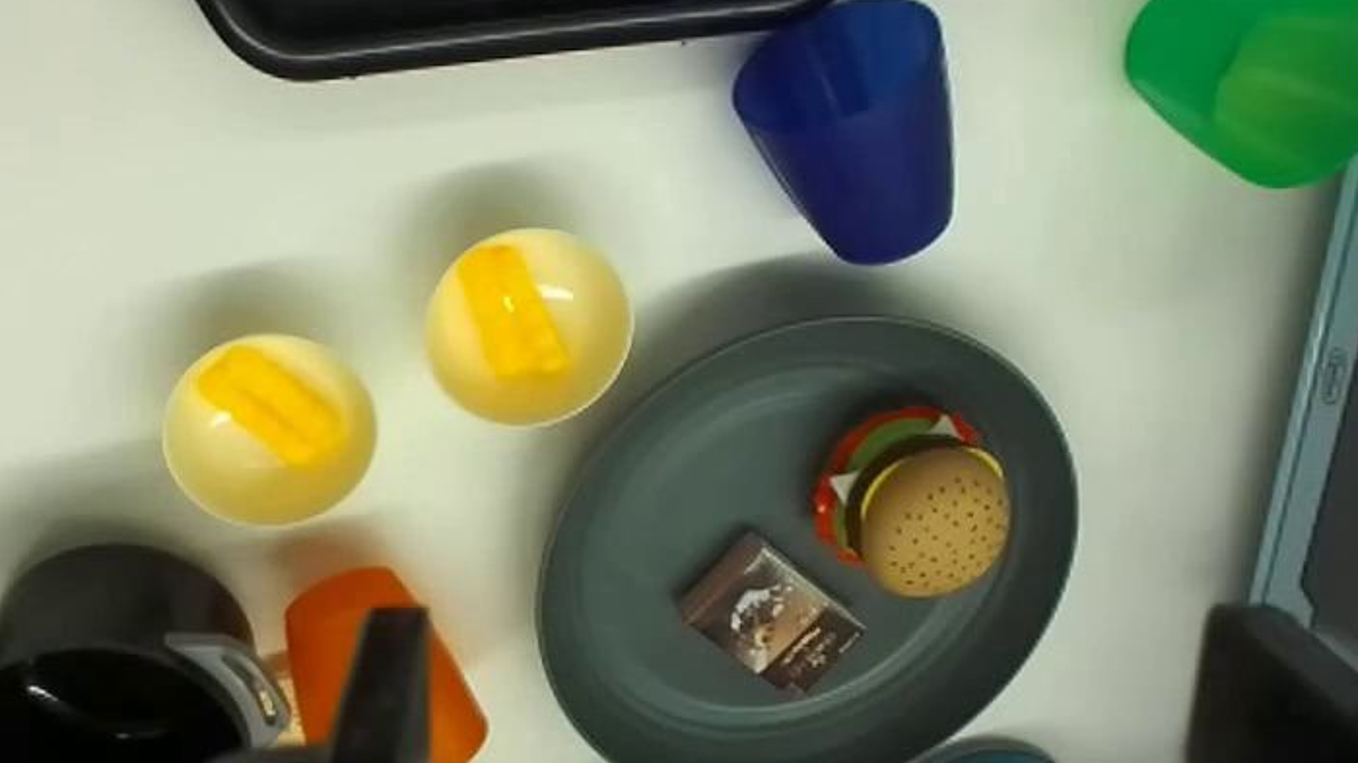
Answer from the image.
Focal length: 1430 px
Is the round dark-grey plate's width under 500 mm?
=> Yep.
